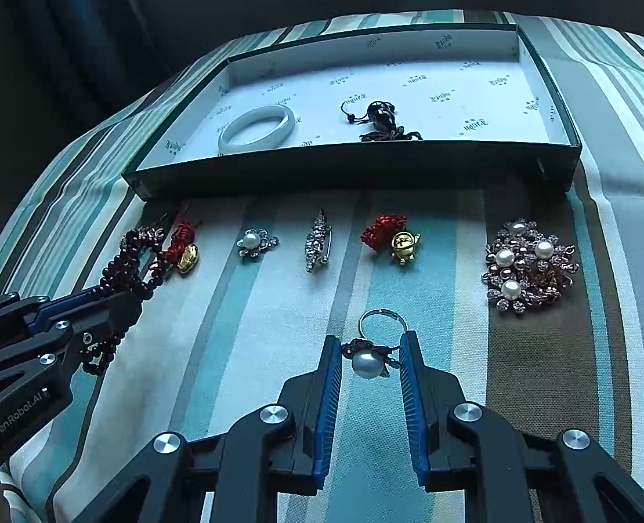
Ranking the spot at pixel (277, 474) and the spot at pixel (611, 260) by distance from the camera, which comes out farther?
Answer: the spot at pixel (611, 260)
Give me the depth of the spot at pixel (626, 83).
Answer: roughly 0.214 m
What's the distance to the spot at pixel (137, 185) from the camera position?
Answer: roughly 0.265 m
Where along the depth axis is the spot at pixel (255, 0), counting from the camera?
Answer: roughly 0.700 m
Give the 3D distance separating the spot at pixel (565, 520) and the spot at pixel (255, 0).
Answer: roughly 0.985 m
